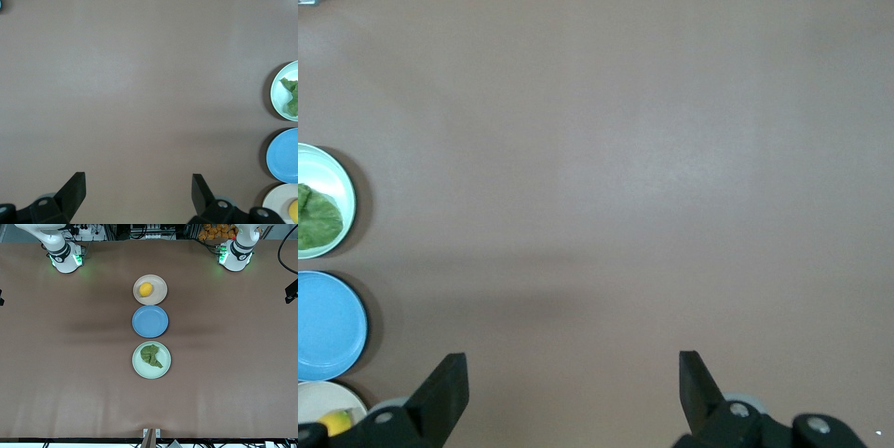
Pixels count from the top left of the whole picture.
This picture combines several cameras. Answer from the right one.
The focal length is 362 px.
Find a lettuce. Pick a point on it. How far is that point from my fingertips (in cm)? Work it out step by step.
Where the fingertips would meet: pixel (574, 356), depth ≈ 16.4 cm
Lettuce: pixel (316, 217), depth ≈ 61.7 cm
Ahead = object depth - fingertip depth = 61.7 - 16.4 = 45.3 cm
Right of the fingertips ≈ -47.6 cm
Down from the fingertips ≈ -7.3 cm
Total distance = √(ahead² + right² + down²) = √(45.3² + (-47.6)² + (-7.3)²) = 66.1 cm
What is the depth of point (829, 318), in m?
0.635
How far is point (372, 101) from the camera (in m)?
0.630
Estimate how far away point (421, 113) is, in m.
0.630
